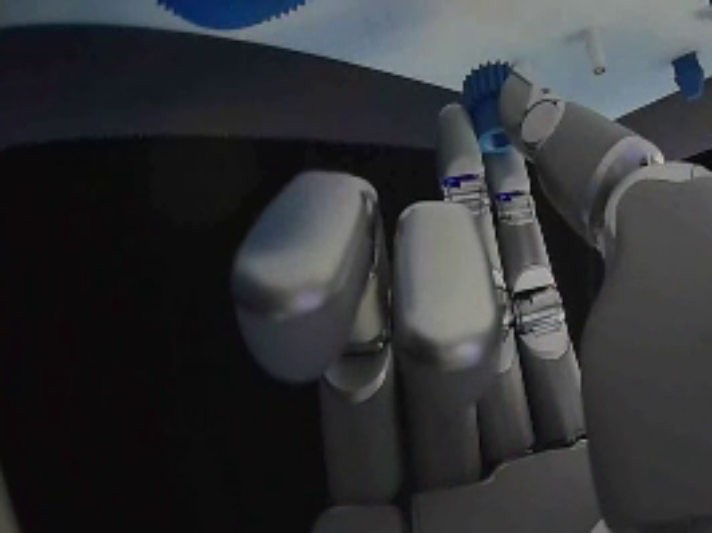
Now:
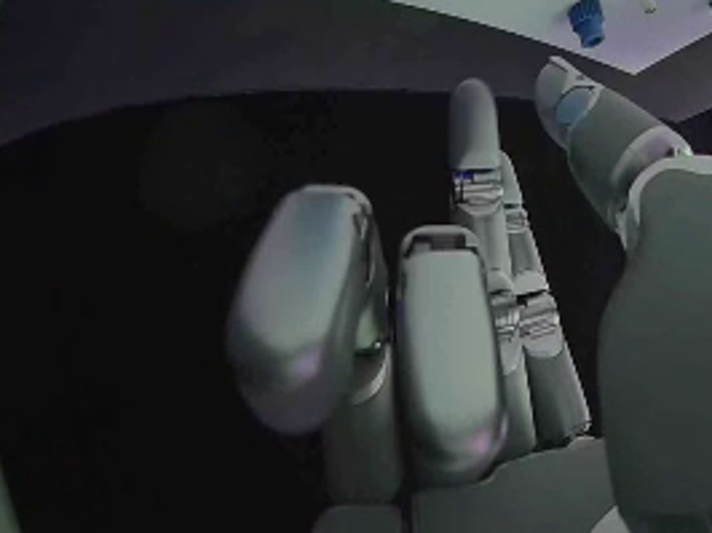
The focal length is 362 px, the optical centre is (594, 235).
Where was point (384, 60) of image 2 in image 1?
[292, 108]
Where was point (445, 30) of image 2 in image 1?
[358, 80]
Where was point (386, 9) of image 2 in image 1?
[283, 54]
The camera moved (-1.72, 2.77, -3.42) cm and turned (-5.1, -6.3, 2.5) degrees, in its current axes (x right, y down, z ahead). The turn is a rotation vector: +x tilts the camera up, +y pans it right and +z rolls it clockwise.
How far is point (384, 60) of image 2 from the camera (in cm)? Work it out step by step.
Same point in image 1: (292, 108)
Lens distortion: too large to triangulate
Depth by eye ≈ 20.6 cm
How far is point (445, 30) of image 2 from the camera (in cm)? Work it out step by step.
Same point in image 1: (358, 80)
Lens distortion: too large to triangulate
Depth by eye ≈ 20.5 cm
